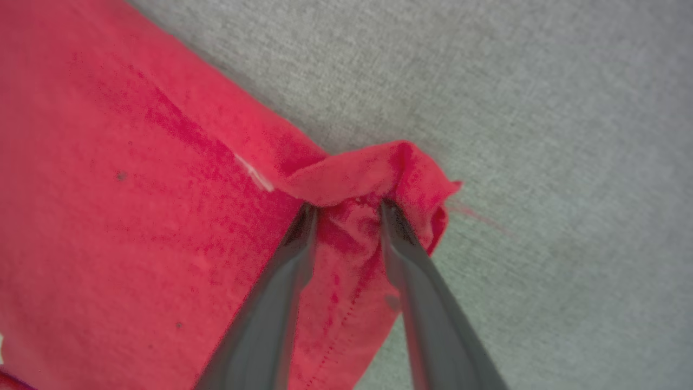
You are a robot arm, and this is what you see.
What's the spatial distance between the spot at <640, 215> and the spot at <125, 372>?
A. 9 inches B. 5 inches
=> A
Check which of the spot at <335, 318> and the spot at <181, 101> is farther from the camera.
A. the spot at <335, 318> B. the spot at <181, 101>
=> A
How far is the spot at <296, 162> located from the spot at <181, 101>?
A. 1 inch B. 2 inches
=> B
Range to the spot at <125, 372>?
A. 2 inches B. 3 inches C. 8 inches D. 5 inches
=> D
